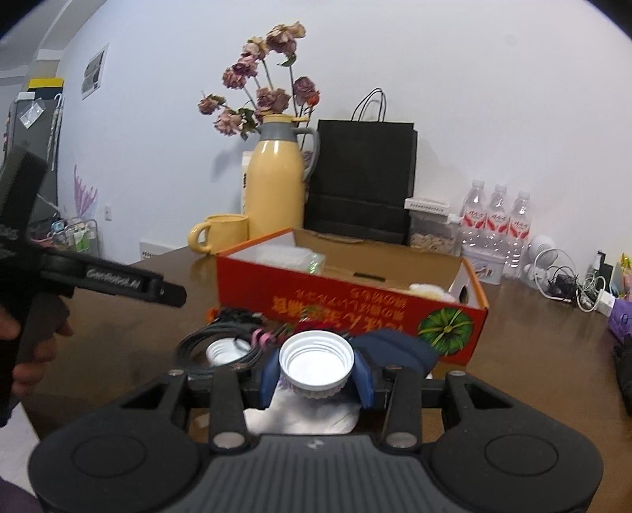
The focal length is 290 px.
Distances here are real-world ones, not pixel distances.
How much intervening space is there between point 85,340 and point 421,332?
15.12 inches

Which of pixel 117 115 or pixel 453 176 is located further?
pixel 117 115

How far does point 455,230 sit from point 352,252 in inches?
10.03

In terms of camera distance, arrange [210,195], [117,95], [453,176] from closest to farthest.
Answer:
[453,176] → [210,195] → [117,95]

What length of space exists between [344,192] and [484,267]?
37.1 cm

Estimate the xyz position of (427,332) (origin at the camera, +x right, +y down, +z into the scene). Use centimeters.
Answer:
(11.6, 5.0, 29.0)

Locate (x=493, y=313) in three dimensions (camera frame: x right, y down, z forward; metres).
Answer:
(0.292, 0.049, 0.422)

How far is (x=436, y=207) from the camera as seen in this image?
1.841 ft

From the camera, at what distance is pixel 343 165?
67.0 centimetres

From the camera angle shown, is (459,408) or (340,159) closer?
(459,408)

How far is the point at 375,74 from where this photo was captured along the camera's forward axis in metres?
0.644

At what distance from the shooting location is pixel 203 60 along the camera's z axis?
834mm

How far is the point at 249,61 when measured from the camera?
0.528 metres

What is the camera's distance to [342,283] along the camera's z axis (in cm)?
30.5

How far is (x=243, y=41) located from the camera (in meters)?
0.751

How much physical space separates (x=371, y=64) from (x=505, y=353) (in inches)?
30.54

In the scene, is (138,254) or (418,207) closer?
(418,207)

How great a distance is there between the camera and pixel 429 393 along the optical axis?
89mm

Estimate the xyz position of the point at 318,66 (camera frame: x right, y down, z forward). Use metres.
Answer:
(0.006, -0.644, 0.695)

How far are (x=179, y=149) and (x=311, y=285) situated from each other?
1033mm

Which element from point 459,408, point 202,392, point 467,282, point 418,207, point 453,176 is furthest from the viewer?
point 453,176

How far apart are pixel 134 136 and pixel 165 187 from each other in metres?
0.402

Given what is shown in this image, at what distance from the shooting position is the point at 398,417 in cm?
6.6
